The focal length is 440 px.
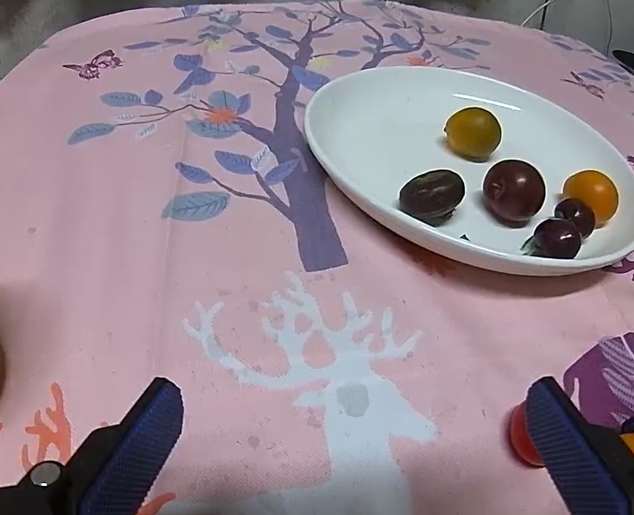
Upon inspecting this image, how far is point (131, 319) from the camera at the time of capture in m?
0.197

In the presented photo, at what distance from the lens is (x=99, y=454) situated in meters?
0.076

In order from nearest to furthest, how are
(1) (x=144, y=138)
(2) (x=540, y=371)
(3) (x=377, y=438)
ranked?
(3) (x=377, y=438) → (2) (x=540, y=371) → (1) (x=144, y=138)

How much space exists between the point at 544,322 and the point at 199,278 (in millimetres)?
182

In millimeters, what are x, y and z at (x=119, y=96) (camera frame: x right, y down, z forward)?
(-180, -144, 349)

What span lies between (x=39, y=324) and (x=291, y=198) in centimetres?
16.4

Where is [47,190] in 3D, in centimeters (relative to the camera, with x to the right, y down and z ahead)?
(-18.5, -4.6, 25.6)

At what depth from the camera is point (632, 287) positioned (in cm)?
22.9

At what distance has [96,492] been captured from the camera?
0.217ft

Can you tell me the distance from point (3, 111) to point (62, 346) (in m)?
0.296

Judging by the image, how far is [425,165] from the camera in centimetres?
29.7

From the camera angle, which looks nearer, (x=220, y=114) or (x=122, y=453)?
(x=122, y=453)

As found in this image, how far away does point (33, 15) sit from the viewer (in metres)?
0.791

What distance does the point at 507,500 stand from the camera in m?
0.146

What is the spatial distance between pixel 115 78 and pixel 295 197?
25.7 centimetres

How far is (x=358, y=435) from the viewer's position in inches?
6.58

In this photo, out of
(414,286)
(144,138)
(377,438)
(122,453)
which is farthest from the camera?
(144,138)

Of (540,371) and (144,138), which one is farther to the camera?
(144,138)

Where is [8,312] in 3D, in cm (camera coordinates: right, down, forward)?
(-16.7, 2.8, 19.1)

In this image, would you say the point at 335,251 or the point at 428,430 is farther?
the point at 335,251

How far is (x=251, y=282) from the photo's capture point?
8.65 inches

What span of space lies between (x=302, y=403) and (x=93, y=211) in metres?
0.174

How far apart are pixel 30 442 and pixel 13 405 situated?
0.023 m
